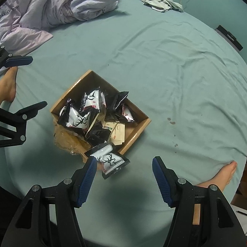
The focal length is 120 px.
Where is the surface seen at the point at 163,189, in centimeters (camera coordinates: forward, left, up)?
(7.5, -3.0, -4.9)

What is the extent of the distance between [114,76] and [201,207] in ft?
1.014

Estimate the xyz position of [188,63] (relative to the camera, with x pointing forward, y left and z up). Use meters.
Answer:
(0.305, -0.212, 0.199)

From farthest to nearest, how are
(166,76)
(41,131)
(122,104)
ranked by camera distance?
(166,76) > (41,131) > (122,104)

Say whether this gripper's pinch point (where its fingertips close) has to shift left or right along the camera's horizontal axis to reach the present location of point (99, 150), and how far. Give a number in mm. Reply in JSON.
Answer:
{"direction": "left", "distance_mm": 39}

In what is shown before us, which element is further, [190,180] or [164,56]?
[164,56]

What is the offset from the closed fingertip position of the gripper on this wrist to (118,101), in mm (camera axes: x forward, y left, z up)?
(80, 12, 81)

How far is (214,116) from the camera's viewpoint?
26.3cm

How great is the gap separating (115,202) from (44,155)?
0.211 meters

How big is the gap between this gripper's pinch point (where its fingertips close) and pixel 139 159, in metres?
0.127

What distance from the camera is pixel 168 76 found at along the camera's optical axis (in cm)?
29.1

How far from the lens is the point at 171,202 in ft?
0.188

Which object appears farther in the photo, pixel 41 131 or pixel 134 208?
pixel 41 131

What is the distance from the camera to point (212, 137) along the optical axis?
9.84 inches

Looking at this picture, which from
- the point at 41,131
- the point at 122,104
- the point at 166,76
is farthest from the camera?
the point at 166,76

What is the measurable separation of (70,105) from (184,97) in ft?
0.885

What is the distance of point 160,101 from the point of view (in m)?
0.274

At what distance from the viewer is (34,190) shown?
0.053 m

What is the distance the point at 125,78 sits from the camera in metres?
0.288

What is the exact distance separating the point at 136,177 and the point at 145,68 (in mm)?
280

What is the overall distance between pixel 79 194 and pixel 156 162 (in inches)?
2.75

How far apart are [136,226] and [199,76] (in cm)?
46.2

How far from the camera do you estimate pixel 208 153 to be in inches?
9.47

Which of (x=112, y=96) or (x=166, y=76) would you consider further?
(x=166, y=76)

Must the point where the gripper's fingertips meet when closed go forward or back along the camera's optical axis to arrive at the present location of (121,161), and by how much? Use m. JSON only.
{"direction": "forward", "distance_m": 0.050}

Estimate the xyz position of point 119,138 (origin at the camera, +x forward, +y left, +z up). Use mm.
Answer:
(214, 6, -27)

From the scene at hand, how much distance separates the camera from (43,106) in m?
0.161
